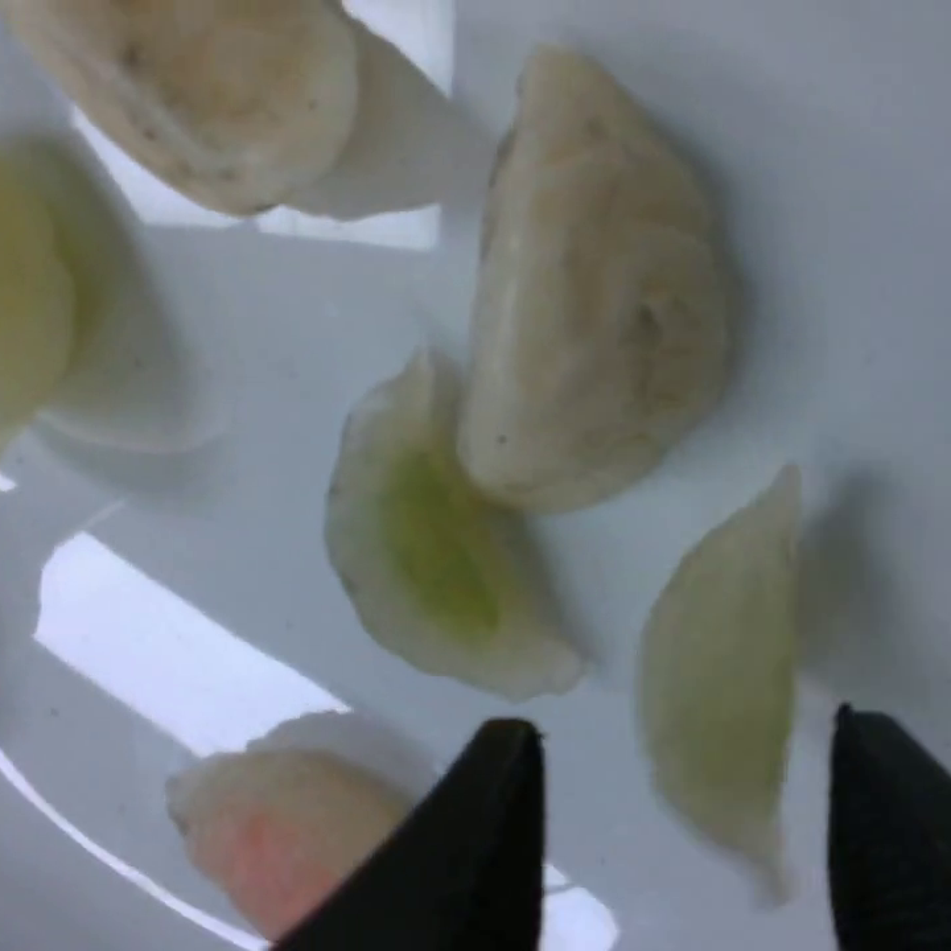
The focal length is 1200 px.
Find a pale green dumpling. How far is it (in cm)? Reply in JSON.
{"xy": [723, 661], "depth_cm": 15.7}
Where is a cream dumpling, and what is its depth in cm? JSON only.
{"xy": [597, 291], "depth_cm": 14.5}
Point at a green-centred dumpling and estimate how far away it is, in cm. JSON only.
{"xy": [425, 555], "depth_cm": 15.8}
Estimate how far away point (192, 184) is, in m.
0.150
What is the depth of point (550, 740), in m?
0.172
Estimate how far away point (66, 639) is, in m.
0.189
